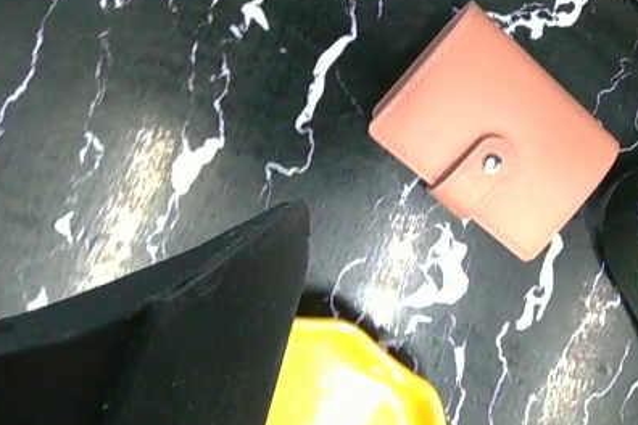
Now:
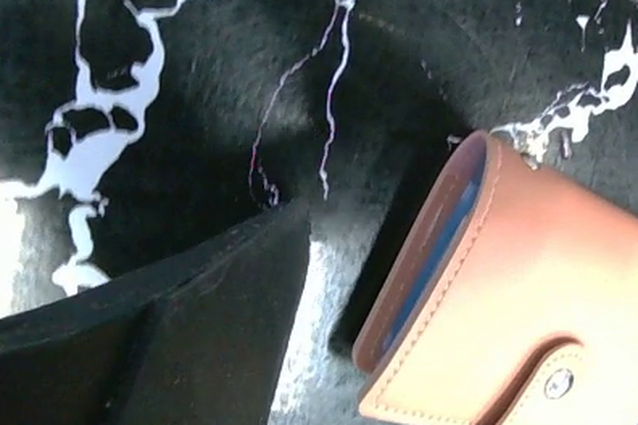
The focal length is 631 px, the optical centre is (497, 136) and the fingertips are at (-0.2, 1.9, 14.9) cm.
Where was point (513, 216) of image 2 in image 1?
[475, 43]
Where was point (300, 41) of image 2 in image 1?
out of view
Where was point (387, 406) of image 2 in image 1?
[384, 137]
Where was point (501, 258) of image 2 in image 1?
[464, 68]
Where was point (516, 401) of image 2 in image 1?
[462, 163]
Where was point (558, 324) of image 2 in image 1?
[496, 126]
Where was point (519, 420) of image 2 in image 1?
[463, 180]
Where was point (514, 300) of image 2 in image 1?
[469, 97]
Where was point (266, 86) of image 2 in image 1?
out of view
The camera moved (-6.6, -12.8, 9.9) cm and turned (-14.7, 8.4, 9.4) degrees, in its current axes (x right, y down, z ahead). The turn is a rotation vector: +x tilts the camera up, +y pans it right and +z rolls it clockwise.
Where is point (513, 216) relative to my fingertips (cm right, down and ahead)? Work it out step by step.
Match in image 1: (475, 43)
Lens distortion: small
Corrected for the turn = (475, 43) rotated by (14.7, -8.4, -9.4) degrees = (345, -122)
Parallax in y = -122 − 216 = -338 px
Pixels from centre = -122 − 136 = -258 px
Depth = (focal length × move down − pixels from centre × move ahead) / parallax = (631 × (-12.8) − (-258) × 9.9) / (-338) = (-8076.8 − (-2554.2)) / (-338) = -5522.6 / (-338) = 16.3 cm
Right of the camera = (x − centre x) × depth / focal length = (513 − 497) × 16.3 / 631 = 0.4 cm
Down from the camera = (y − centre y) × depth / focal length = (216 − 136) × 16.3 / 631 = 2.1 cm
Offset = (right, down, depth) − fingertips = (0.4, 2.1, 16.3) − (-0.2, 1.9, 14.9) = (0.6, 0.2, 1.4) cm
Would the fingertips close on that exact spot? maybe
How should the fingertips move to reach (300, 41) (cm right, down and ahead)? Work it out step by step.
Match in image 1: out of view, so can't triangulate
Depth ≈ 14.7 cm
Right of the camera = (x − centre x) × depth / focal length = (300 − 497) × 14.7 / 631 = -4.6 cm
Down from the camera = (y − centre y) × depth / focal length = (41 − 136) × 14.7 / 631 = -2.2 cm
Offset = (right, down, depth) − fingertips = (-4.6, -2.2, 14.7) − (-0.2, 1.9, 14.9) = (-4.4, -4.1, -0.2) cm
Would the fingertips close on that exact spot? no
